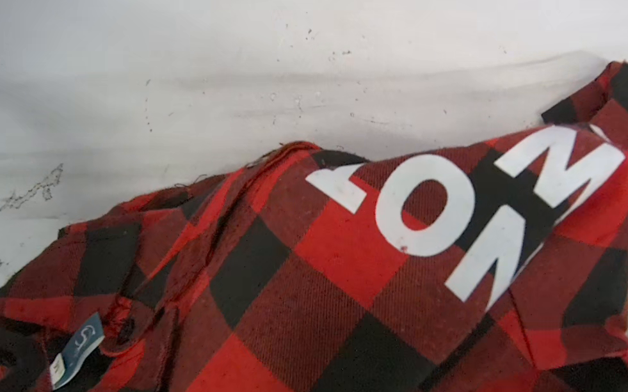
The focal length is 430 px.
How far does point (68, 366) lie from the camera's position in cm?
21.4

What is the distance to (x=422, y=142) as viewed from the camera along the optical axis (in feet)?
0.993

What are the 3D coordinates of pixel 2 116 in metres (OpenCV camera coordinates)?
(-0.228, -0.054, 0.341)

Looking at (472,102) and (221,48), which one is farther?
(221,48)

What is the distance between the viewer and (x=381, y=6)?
351mm

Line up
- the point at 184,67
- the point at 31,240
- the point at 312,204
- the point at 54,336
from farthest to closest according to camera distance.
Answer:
the point at 184,67 > the point at 31,240 > the point at 54,336 > the point at 312,204

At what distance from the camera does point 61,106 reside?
0.340 metres

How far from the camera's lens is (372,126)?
31.1 cm

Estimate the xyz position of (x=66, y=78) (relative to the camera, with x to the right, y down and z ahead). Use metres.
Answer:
(-0.186, -0.083, 0.349)

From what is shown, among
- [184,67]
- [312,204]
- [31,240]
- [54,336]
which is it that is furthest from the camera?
[184,67]

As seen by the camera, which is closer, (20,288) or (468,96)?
(20,288)

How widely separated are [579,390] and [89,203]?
1.041ft

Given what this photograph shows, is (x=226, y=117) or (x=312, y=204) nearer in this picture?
(x=312, y=204)

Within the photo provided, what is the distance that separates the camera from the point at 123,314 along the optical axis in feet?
0.722

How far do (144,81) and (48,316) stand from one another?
0.589ft

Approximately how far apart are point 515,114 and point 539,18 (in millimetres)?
88

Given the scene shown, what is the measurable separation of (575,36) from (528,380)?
25.3 cm

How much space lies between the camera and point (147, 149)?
0.319 meters

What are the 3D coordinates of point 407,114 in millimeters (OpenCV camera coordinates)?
(69, -55, 312)

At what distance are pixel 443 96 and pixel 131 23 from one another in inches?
9.93

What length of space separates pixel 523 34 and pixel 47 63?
1.213ft

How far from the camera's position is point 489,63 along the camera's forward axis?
32.3 centimetres

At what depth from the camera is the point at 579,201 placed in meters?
0.168
